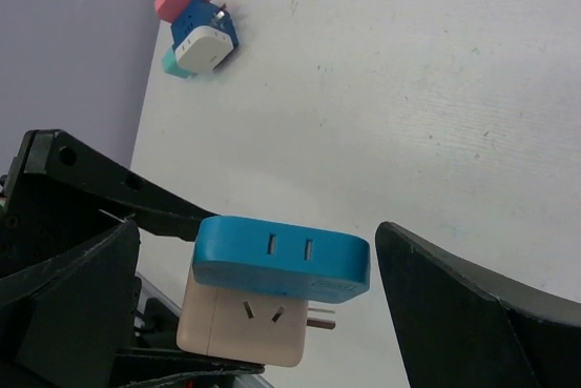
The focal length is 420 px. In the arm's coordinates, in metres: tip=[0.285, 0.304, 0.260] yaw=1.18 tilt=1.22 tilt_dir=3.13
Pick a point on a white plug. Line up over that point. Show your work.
White plug: pixel (206, 45)
Going straight down, the gripper lands at: (483, 247)
Error right in the picture: about -0.270 m
Error up in the picture: about 0.247 m
Picture right, in the arm's axes = (cos(yaw), sin(yaw)) = (cos(1.18), sin(1.18)) = (0.381, 0.925)
Picture up, in the arm's axes = (-sin(yaw), cos(yaw)) = (-0.925, 0.381)
Move = error right * picture right + error up * picture up = -0.270 * (0.381, 0.925) + 0.247 * (-0.925, 0.381) = (-0.331, -0.156) m
Goal = tip + move = (0.285, 0.304) + (-0.331, -0.156) = (-0.046, 0.148) m
Distance to move = sqrt((-0.331)^2 + (-0.156)^2) = 0.366 m
Lined up already (within 0.02 m)? 0.366 >= 0.02, so no
